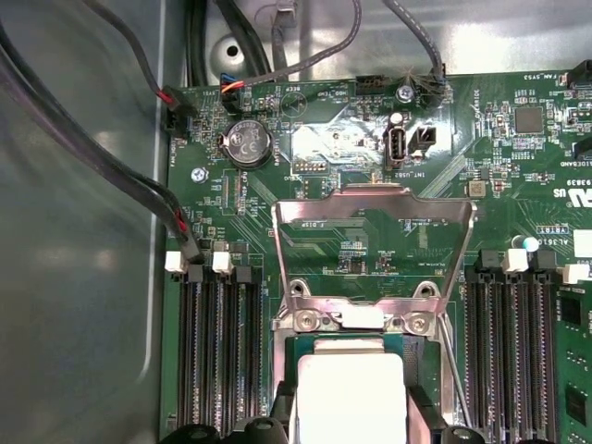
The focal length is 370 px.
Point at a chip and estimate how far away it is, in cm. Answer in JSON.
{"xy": [527, 117], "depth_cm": 15.6}
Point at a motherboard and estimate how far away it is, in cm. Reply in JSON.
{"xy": [502, 142], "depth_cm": 15.7}
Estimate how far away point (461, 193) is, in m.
0.158
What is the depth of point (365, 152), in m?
0.160
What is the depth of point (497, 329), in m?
0.153
